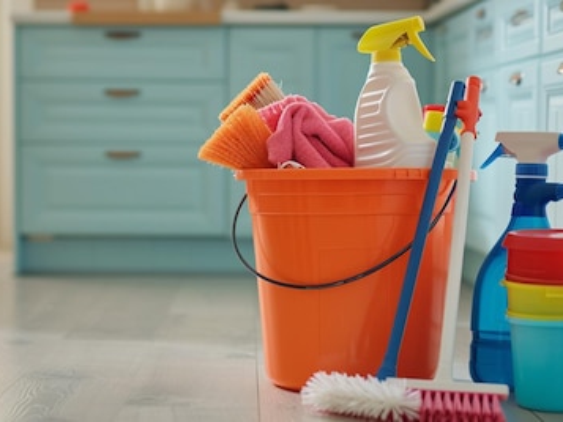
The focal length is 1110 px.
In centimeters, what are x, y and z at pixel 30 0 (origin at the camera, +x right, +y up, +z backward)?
(-90, 75, -394)

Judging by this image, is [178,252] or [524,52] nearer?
[524,52]

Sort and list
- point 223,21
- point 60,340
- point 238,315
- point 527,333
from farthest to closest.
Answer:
point 223,21 > point 238,315 > point 60,340 > point 527,333

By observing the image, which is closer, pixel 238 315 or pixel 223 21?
pixel 238 315

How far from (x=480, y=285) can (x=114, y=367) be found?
25.9 inches

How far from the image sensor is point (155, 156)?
366cm

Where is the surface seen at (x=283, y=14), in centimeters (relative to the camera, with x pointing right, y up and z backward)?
(1, 65, -366)

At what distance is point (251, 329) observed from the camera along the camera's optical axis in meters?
2.44

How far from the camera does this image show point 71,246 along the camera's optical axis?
12.4 ft

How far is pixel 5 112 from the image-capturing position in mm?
4833

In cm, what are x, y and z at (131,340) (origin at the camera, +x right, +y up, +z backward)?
(-31, -27, -227)

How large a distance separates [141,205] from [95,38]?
570mm

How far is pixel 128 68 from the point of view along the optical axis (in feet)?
11.9

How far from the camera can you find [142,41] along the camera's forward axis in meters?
3.63

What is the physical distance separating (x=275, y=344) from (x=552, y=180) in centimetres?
79

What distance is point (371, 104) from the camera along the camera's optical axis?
169 cm

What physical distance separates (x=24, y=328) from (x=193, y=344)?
440 mm

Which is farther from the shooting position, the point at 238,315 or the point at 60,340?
the point at 238,315

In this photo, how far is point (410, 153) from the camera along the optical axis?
1.68 m

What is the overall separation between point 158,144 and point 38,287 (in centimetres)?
67

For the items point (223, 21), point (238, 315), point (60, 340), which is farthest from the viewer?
point (223, 21)

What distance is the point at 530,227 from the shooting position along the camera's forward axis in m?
1.77

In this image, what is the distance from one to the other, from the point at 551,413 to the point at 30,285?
2.04 metres
